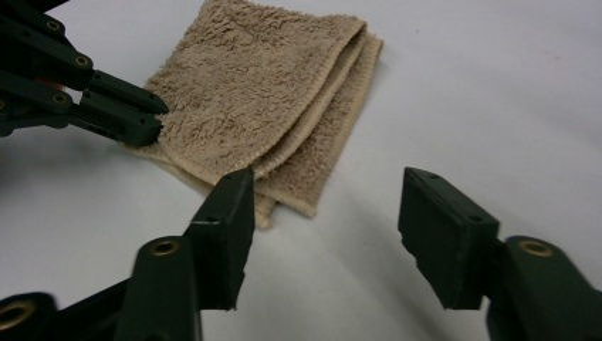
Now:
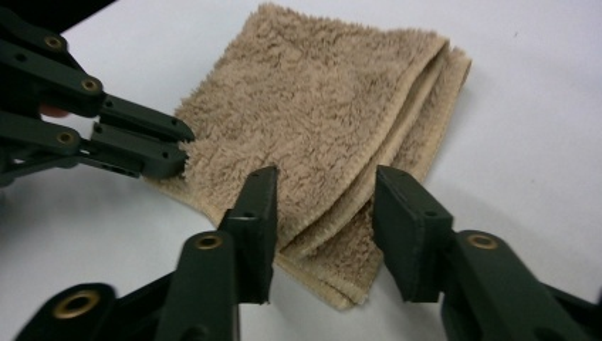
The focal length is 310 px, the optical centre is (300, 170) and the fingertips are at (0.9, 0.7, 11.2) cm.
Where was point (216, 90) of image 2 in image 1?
[181, 71]
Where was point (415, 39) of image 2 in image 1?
[342, 22]
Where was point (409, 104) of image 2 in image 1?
[339, 70]
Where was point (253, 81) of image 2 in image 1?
[213, 62]
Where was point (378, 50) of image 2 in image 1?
[314, 32]
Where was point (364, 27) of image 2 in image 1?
[303, 15]
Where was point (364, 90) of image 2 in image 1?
[303, 60]
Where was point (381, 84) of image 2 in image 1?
[315, 54]
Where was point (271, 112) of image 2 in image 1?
[229, 83]
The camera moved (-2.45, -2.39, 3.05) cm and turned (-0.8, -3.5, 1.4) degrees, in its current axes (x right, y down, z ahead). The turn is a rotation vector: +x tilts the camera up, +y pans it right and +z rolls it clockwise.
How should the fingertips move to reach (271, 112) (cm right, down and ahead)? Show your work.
Match in image 1: (229, 83)
Lens distortion: small
With the camera's turn undone = (229, 83) rotated by (0.8, 3.5, -1.4) degrees = (246, 81)
Parallax in y = 81 - 112 = -31 px
Pixels from centre = 81 - 170 = -89 px
Depth = (focal length · move down - pixels from centre · move ahead) / parallax = (310 · (-2.39) - (-89) · 3.05) / (-31) = (-740.9 - (-271.45)) / (-31) = -469.45 / (-31) = 15.1 cm
Right of the camera = (x - centre x) · depth / focal length = (271 - 300) · 15.1 / 310 = -1.4 cm
Down from the camera = (y - centre y) · depth / focal length = (112 - 170) · 15.1 / 310 = -2.8 cm
Offset = (right, down, depth) - fingertips = (-1.4, -2.8, 15.1) - (0.9, 0.7, 11.2) = (-2.3, -3.5, 3.9) cm
Would the fingertips close on that exact spot? no
